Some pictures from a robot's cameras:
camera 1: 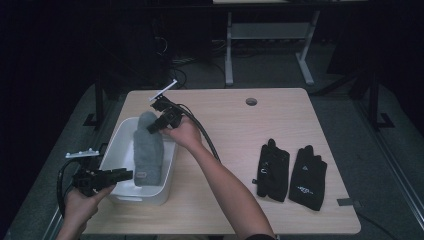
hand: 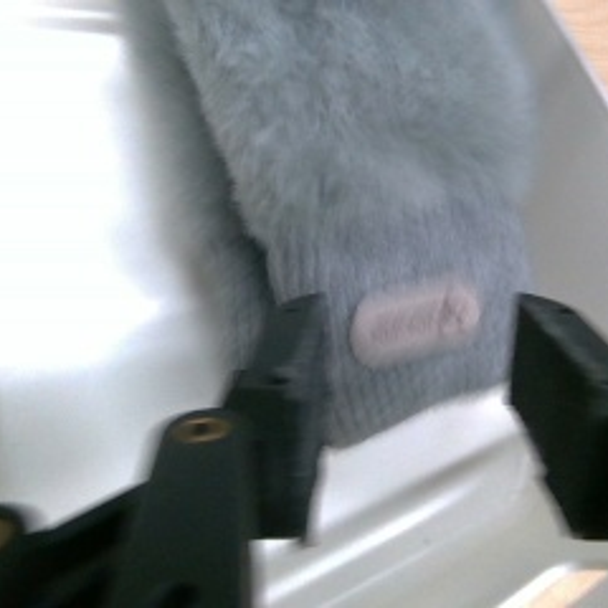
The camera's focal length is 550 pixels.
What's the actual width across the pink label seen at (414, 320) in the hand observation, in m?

~0.02 meters

